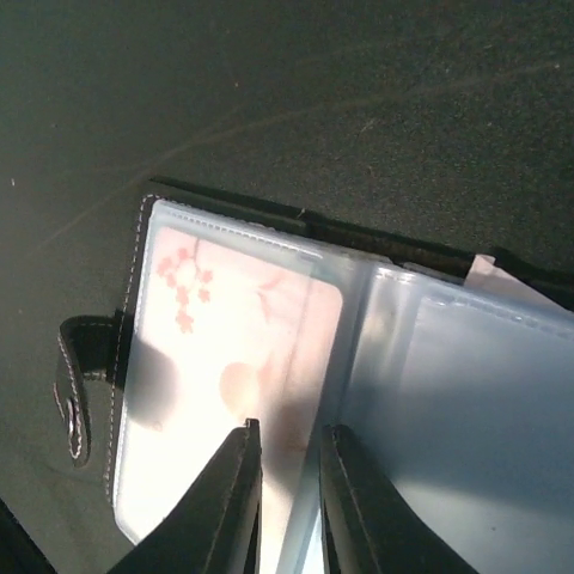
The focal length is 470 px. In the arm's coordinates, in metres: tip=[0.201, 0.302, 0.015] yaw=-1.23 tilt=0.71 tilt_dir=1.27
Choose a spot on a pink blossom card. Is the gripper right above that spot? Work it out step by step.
Pink blossom card: at (223, 347)
Where the gripper would land: (290, 451)
Error right in the image ≈ -0.017 m
Error up in the image ≈ 0.020 m
Image right, in the arm's axes = (cos(yaw), sin(yaw)) = (cos(-1.23), sin(-1.23)) = (0.334, -0.942)
Image up, in the arm's axes = (-sin(yaw), cos(yaw)) = (0.942, 0.334)
Move = error right × image right + error up × image up = -0.017 × (0.334, -0.942) + 0.020 × (0.942, 0.334) = (0.013, 0.023) m
New position = tip + move = (0.201, 0.302) + (0.013, 0.023) = (0.214, 0.325) m
Distance to move = √(0.013² + 0.023²) = 0.026 m
Lined up (within 0.02 m)? 0.026 ≥ 0.02, so no
